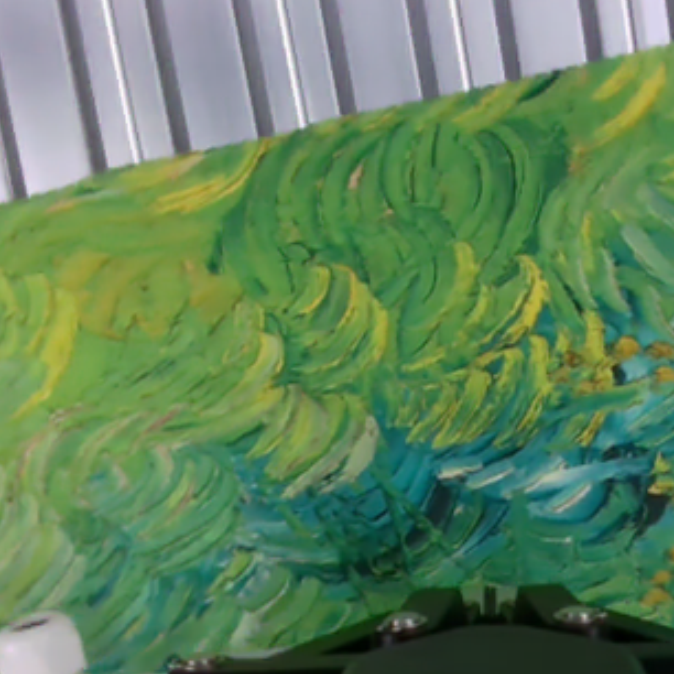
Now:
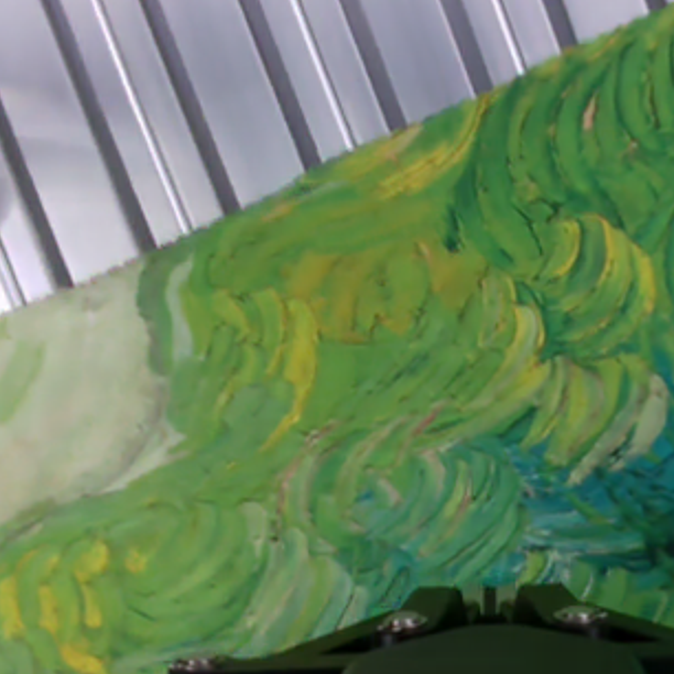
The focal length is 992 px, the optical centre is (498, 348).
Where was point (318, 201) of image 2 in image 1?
[98, 203]
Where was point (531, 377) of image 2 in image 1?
[265, 398]
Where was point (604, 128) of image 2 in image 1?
[366, 192]
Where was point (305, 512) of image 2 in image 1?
[40, 481]
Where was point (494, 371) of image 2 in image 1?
[232, 386]
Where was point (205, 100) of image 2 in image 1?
[13, 95]
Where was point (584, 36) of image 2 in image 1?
[363, 107]
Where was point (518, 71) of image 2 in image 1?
[300, 125]
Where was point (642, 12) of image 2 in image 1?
[417, 97]
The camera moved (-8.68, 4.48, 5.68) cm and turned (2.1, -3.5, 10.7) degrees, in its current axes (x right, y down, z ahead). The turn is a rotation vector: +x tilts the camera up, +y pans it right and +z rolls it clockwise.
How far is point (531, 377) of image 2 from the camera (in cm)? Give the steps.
Match in image 1: (265, 398)
Lens distortion: small
Without the rotation = (265, 398) rotated by (-2.1, 3.5, -10.7) degrees = (344, 470)
Disparity in x = 344 - 531 = -187 px
Pixels from centre = 344 - 498 = -154 px
Depth = (focal length * move right - pixels from centre * move ahead) / disparity = (992 * (-8.68) - (-154) * 5.68) / (-187) = (-8610.56 - (-874.72)) / (-187) = -7735.84 / (-187) = 41.4 cm
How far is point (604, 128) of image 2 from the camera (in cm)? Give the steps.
Match in image 1: (366, 192)
Lens distortion: small
Without the rotation = (366, 192) rotated by (-2.1, 3.5, -10.7) degrees = (404, 251)
Disparity in x = 404 - 604 = -200 px
Pixels from centre = 404 - 498 = -94 px
Depth = (focal length * move right - pixels from centre * move ahead) / disparity = (992 * (-8.68) - (-94) * 5.68) / (-200) = (-8610.56 - (-533.92)) / (-200) = -8076.64 / (-200) = 40.4 cm
